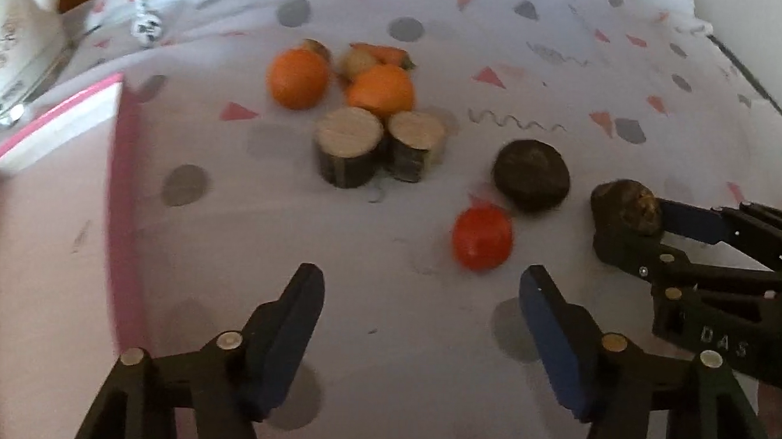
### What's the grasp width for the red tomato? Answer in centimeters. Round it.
about 3 centimeters

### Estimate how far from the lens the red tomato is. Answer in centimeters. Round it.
about 15 centimeters

